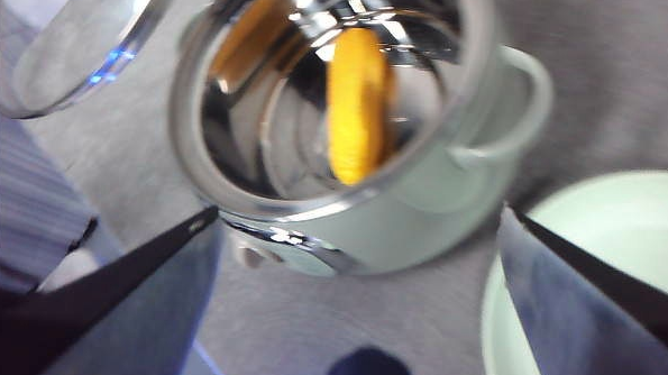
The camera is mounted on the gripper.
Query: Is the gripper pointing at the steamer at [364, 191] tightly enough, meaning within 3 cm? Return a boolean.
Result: false
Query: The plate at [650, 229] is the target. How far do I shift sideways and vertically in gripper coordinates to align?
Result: 18.2 cm right / 10.7 cm down
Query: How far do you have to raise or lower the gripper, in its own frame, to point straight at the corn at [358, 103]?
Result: 4.8 cm down
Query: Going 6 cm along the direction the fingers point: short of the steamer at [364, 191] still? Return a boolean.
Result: true
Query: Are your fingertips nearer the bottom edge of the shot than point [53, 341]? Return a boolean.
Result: false
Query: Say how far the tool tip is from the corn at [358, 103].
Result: roughly 23.4 cm
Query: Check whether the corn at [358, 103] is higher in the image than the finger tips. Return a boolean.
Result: true
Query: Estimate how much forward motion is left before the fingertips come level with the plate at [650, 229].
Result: roughly 15.8 cm
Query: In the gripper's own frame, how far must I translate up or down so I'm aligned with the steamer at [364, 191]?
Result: 6.2 cm down
